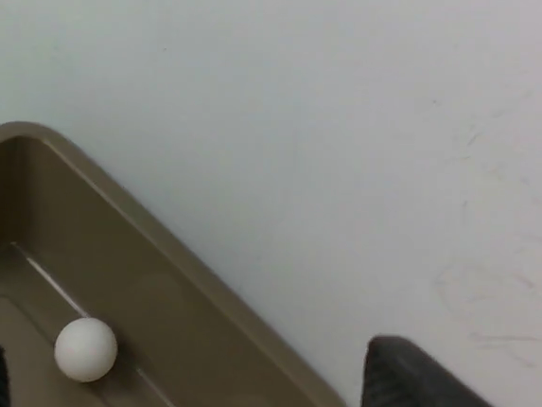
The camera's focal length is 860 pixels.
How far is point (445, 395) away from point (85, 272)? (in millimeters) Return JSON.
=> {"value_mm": 550}
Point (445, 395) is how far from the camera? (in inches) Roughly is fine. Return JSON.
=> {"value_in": 4}
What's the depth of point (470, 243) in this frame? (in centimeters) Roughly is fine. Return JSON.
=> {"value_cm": 50}
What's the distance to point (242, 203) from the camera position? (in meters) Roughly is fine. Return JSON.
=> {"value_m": 0.57}
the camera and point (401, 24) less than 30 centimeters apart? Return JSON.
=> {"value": false}
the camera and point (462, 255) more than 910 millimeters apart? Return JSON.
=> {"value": false}
